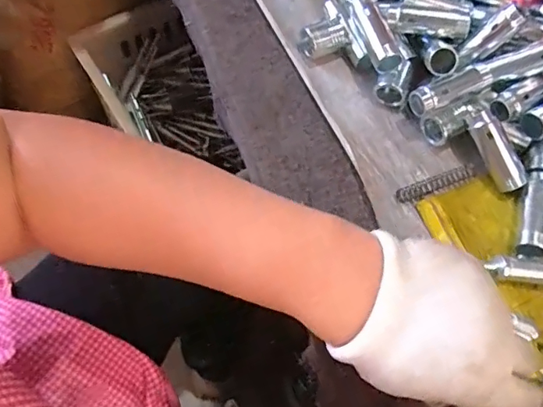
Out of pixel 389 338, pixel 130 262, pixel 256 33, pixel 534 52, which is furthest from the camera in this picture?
pixel 256 33

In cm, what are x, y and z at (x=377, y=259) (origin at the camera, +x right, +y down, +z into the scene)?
(5.1, 2.7, 23.9)

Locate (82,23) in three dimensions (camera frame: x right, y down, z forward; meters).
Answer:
(-0.311, -0.298, 0.825)

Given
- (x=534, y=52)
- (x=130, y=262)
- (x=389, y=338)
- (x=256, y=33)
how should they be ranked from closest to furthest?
(x=389, y=338) → (x=130, y=262) → (x=534, y=52) → (x=256, y=33)

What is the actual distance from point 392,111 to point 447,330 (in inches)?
9.88

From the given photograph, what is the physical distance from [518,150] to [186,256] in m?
0.30

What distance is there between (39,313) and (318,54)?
1.126ft

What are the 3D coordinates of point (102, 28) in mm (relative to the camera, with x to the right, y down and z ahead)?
(-281, -293, 834)

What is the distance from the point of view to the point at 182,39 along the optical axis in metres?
0.88

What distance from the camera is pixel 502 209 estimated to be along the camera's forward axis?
402 millimetres

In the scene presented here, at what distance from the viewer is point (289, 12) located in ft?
1.53

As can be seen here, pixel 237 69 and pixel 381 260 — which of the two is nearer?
pixel 381 260

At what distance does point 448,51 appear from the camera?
1.346 ft

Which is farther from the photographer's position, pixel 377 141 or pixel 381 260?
pixel 377 141

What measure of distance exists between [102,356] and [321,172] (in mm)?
265

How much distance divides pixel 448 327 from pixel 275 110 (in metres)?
0.25

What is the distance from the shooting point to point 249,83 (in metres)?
0.43

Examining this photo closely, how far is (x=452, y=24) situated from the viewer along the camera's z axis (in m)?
0.41

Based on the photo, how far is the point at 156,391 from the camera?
49.6 centimetres

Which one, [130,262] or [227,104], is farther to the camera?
[227,104]

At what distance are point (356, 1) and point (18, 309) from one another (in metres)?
0.41

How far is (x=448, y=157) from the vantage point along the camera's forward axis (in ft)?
1.38

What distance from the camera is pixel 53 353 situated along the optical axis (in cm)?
46.0
